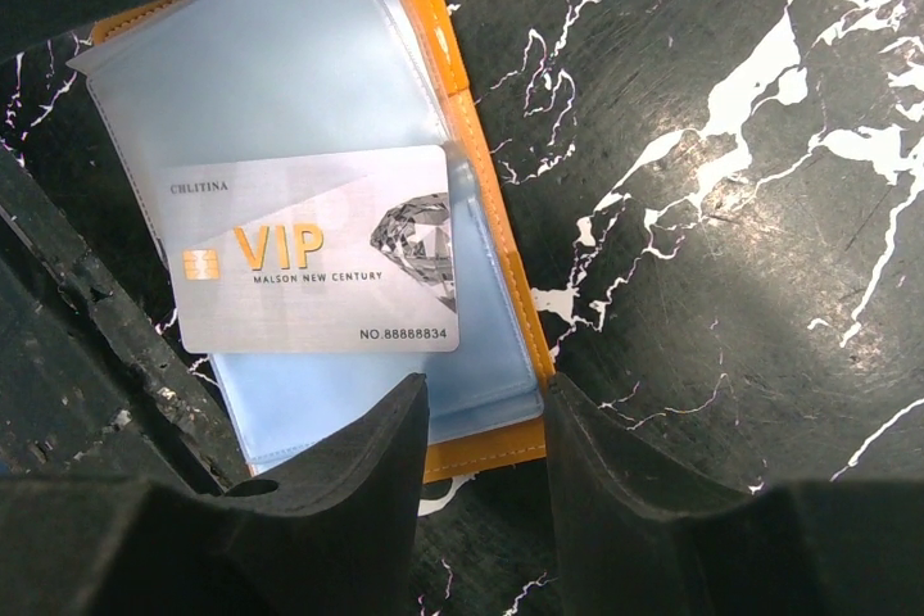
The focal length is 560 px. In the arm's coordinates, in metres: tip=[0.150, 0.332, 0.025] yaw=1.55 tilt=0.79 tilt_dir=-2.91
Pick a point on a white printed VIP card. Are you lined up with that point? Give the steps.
White printed VIP card: pixel (307, 238)
Where the gripper would land if it went straight down: (490, 378)
Offset right in the image ≈ -0.049 m
Offset up in the image ≈ 0.040 m
Image right, in the arm's axes = (cos(yaw), sin(yaw)) = (cos(1.55), sin(1.55)) = (0.021, 1.000)
Image up, in the arm's axes = (-sin(yaw), cos(yaw)) = (-1.000, 0.021)
Move = offset right × image right + offset up × image up = -0.049 × (0.021, 1.000) + 0.040 × (-1.000, 0.021) = (-0.041, -0.048) m
Target = tip + move = (0.150, 0.332) + (-0.041, -0.048) = (0.109, 0.284) m
Distance to move = √((-0.041)² + (-0.048)²) = 0.063 m
Lined up (within 0.02 m)? 0.063 ≥ 0.02, so no
